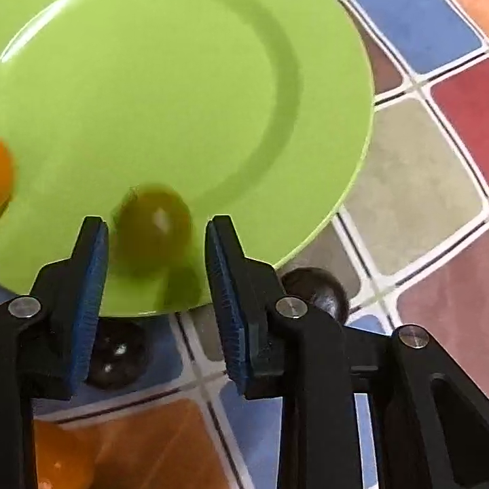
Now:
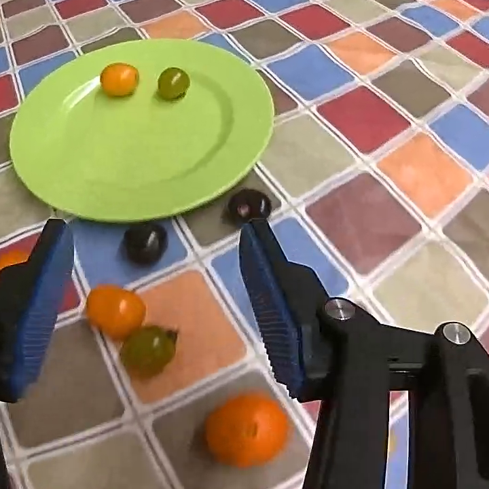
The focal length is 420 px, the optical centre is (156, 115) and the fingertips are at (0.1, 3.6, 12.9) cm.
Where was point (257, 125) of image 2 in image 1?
[344, 118]
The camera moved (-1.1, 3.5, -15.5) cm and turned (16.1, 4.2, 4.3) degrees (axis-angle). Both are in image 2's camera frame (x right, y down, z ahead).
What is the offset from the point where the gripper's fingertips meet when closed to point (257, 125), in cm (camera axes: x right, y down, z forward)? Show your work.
Same point in image 1: (344, 118)
Lens distortion: noticeable, but triangulation still works here
With the camera's turn undone = (344, 118) rotated by (-16.1, -4.2, -4.3) degrees = (318, 224)
Disparity in y = 224 - 125 = 99 px
Pixels from centre = 224 - 115 = 109 px
Depth = (focal length · move down - pixels from centre · move ahead) / disparity = (420 · 3.5 - 109 · (-15.5)) / 99 = (1470 - (-1689.5)) / 99 = 3159.5 / 99 = 31.9 cm
Right of the camera = (x - centre x) · depth / focal length = (257 - 156) · 31.9 / 420 = 7.7 cm
Down from the camera = (y - centre y) · depth / focal length = (125 - 115) · 31.9 / 420 = 0.8 cm
From the fingertips = (right, down, depth) - fingertips = (7.7, 0.8, 31.9) - (0.1, 3.6, 12.9) = (7.6, -2.8, 19.0) cm
Between the fingers? no
